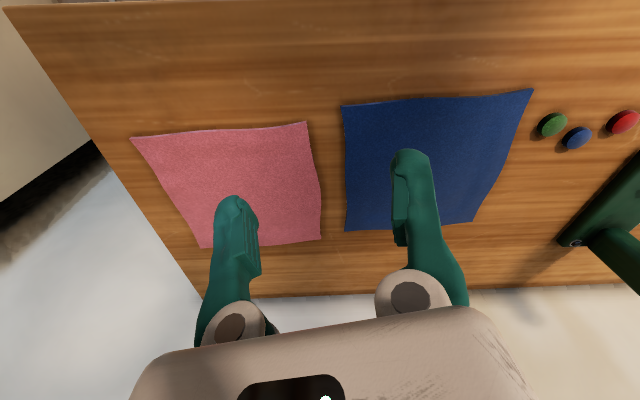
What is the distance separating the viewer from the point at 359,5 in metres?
0.23

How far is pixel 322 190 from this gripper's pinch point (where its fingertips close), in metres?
0.25

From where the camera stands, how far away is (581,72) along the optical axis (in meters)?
0.27

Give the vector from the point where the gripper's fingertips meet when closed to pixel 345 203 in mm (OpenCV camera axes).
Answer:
(41, 10, 269)

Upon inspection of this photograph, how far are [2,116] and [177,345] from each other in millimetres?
793

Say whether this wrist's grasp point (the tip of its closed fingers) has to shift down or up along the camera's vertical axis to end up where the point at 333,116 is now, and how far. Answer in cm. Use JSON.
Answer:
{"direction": "up", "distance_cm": 9.7}

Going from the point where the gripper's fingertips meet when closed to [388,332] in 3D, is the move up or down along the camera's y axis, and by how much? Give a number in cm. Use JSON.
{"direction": "down", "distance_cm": 2.8}

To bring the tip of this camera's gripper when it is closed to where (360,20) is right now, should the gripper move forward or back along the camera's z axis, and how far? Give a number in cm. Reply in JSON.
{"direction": "forward", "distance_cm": 11.4}

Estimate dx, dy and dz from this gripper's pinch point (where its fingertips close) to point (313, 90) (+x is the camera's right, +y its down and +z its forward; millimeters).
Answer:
(-7, -119, 155)

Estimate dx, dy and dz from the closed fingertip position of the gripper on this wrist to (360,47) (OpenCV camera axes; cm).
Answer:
(4.2, -15.2, 12.9)

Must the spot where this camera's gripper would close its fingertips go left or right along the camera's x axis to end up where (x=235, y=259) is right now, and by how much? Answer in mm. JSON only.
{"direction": "left", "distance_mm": 32}

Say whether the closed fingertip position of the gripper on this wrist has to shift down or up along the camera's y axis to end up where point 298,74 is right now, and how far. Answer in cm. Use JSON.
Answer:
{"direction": "up", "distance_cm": 13.1}

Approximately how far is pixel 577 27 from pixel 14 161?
3.957ft

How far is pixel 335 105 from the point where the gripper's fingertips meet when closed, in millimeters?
199

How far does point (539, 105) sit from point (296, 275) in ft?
1.56

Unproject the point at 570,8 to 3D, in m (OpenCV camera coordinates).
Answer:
(0.241, -0.184, 0.236)

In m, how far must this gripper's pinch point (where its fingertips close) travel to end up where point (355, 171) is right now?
0.23

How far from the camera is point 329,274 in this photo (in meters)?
0.52

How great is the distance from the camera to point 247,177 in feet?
1.14

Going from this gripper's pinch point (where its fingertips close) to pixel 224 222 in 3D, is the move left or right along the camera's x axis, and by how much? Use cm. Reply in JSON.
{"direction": "left", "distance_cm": 4.2}
